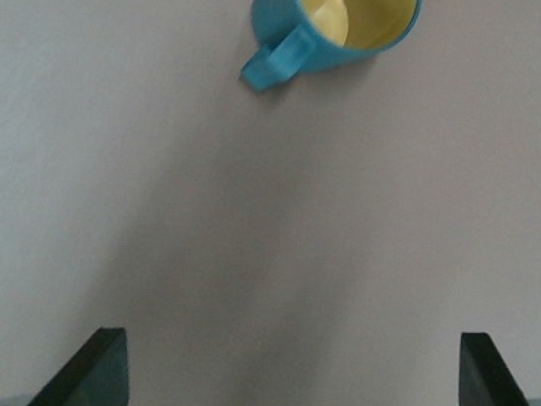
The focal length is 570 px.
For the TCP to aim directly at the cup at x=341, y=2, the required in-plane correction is 0.018 m right and 0.133 m up.
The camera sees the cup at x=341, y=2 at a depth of 0.419 m.
